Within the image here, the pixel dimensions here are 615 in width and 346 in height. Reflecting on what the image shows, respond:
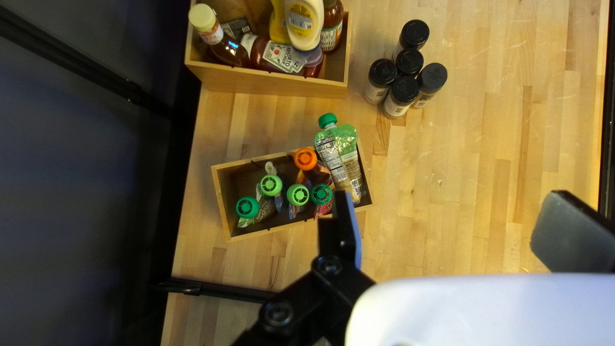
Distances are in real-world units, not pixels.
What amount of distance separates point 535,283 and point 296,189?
50.6 cm

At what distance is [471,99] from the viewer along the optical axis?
0.641m

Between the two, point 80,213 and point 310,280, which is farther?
point 80,213

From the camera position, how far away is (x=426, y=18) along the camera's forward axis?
66.1 cm

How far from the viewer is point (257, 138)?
0.660 metres

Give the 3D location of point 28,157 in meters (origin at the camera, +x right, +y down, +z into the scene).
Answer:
(-0.424, -0.038, 0.516)

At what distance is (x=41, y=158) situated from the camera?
0.536m

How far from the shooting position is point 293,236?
63.8cm

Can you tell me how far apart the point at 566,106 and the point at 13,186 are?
36.98 inches

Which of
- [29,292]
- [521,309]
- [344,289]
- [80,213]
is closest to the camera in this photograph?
[521,309]

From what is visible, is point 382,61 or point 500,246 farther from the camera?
point 500,246

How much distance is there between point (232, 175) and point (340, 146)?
21.6 centimetres

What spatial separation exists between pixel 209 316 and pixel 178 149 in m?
0.489

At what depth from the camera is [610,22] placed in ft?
2.093

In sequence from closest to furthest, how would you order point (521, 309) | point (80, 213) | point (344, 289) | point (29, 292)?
point (521, 309), point (344, 289), point (29, 292), point (80, 213)

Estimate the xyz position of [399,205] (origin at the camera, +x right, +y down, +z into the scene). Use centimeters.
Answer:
(17.7, 4.4, 63.0)

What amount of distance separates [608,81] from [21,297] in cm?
108.2

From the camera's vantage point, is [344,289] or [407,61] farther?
[407,61]

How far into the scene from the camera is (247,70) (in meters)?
0.568

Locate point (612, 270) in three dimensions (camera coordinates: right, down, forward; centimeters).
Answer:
(10.1, 2.9, 11.1)

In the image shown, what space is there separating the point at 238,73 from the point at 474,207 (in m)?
0.487

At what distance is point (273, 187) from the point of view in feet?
1.935

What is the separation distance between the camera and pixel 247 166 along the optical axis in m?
0.616
